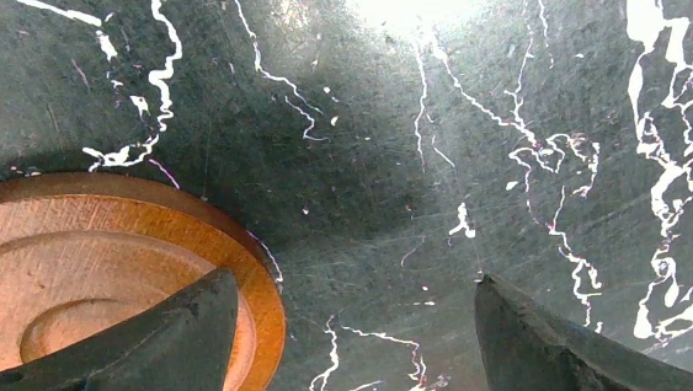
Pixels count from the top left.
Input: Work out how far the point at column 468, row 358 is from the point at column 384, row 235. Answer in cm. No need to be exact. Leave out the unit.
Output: 8
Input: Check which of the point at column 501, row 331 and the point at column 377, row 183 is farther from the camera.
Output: point at column 377, row 183
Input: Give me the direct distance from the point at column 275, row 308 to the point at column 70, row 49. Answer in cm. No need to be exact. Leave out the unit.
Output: 9
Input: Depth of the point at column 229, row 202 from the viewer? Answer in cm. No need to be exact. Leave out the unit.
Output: 15
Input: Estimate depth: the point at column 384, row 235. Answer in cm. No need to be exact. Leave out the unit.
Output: 17
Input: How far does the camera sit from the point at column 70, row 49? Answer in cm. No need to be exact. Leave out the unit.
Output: 12
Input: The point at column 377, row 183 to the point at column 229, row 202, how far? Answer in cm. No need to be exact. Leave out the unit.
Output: 4
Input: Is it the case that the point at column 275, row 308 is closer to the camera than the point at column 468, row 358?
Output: Yes
